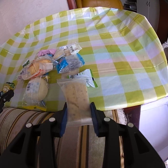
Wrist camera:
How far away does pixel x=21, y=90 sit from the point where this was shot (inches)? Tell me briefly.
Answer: Along the camera's viewing axis, pixel x=21, y=90 is 9.3 inches out.
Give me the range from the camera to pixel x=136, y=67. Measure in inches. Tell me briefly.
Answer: Pixel x=136, y=67 appears at a camera distance of 8.7 inches.
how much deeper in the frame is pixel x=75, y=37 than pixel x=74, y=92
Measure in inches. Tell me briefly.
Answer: The depth gap between pixel x=74, y=92 and the farther pixel x=75, y=37 is 10.1 inches.
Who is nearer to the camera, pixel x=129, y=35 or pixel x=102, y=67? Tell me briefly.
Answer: Between pixel x=129, y=35 and pixel x=102, y=67, the lens is nearest to pixel x=102, y=67.
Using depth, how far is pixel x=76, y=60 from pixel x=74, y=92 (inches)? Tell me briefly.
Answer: The distance from pixel x=76, y=60 to pixel x=74, y=92 is 4.7 inches.
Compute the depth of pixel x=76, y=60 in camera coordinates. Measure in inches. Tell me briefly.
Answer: In this image, the depth of pixel x=76, y=60 is roughly 8.4 inches.
